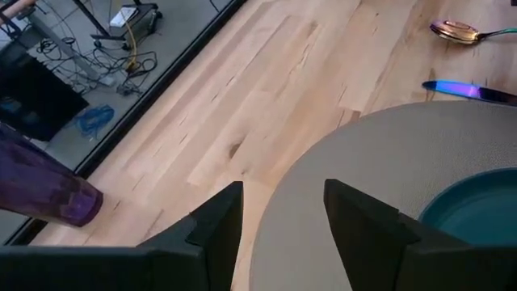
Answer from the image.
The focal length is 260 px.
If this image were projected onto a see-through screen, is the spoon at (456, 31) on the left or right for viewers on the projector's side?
right
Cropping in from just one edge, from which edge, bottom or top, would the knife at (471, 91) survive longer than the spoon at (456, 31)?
top
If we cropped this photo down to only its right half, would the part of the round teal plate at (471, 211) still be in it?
yes
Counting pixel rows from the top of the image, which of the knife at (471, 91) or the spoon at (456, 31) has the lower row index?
the spoon
